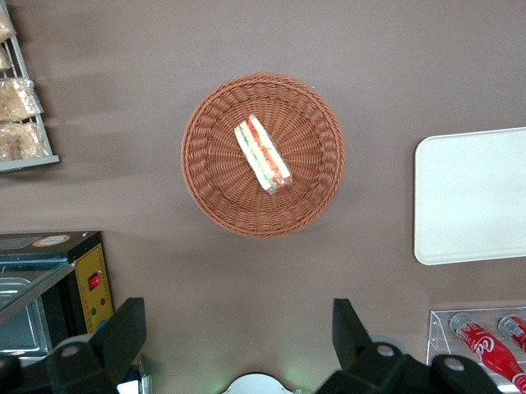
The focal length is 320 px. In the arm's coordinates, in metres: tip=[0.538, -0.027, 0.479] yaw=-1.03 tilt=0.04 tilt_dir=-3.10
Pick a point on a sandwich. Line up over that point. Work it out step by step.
Sandwich: at (263, 154)
Spot straight below the gripper: (262, 178)
Error right in the picture: about 0.005 m
Error up in the picture: about 0.053 m
Picture right, in the arm's axes = (cos(yaw), sin(yaw)) = (cos(-1.03), sin(-1.03)) = (0.515, -0.857)
Picture up, in the arm's axes = (-sin(yaw), cos(yaw)) = (0.857, 0.515)
Move = error right * picture right + error up * picture up = 0.005 * (0.515, -0.857) + 0.053 * (0.857, 0.515) = (0.048, 0.023) m
Goal = tip + move = (0.538, -0.027) + (0.048, 0.023) = (0.586, -0.004) m
Length of the move = sqrt(0.048^2 + 0.023^2) = 0.053 m
Lined up before moving (within 0.02 m)? 0.053 >= 0.02, so no
